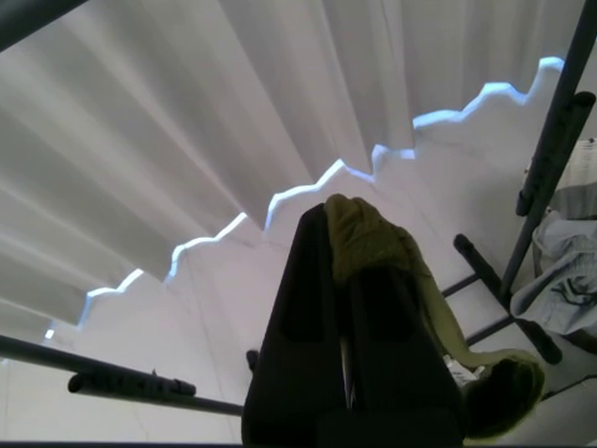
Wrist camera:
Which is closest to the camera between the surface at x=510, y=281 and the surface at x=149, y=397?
surface at x=149, y=397
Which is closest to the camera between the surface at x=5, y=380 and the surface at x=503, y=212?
surface at x=503, y=212
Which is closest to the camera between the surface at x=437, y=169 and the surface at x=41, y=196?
surface at x=41, y=196
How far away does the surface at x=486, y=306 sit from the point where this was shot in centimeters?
110.2
